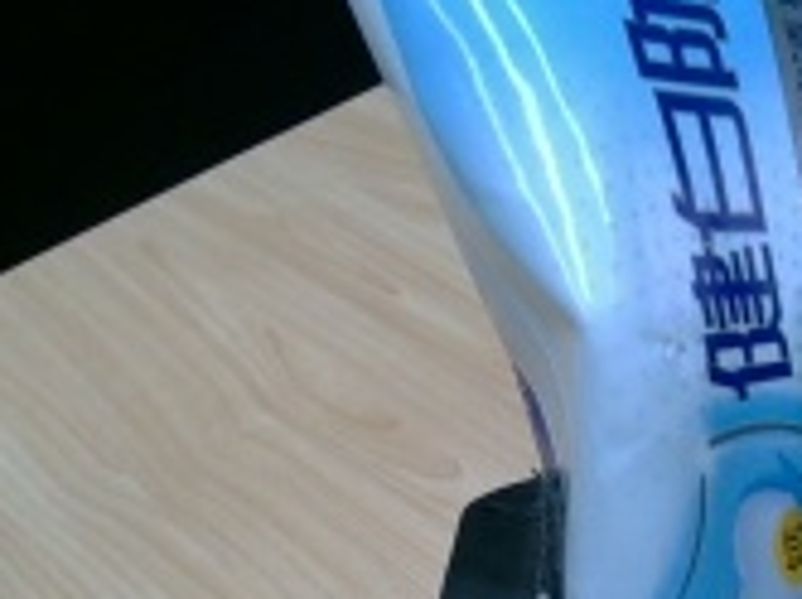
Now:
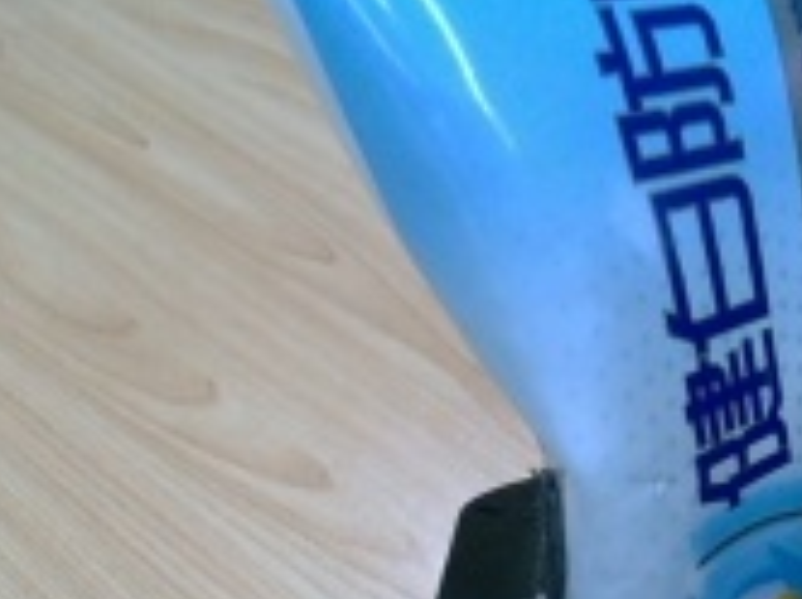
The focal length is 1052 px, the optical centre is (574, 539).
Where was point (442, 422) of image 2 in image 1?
hidden
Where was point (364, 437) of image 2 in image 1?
hidden
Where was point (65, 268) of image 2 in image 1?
[344, 381]
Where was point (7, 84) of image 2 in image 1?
[291, 248]
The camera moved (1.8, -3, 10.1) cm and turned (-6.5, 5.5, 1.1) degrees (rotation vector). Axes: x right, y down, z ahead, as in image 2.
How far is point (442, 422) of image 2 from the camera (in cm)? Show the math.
Same point in image 1: hidden, so can't triangulate
Depth by eye: about 29.8 cm
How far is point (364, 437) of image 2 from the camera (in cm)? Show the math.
Same point in image 1: hidden, so can't triangulate
Depth by eye: about 29.5 cm
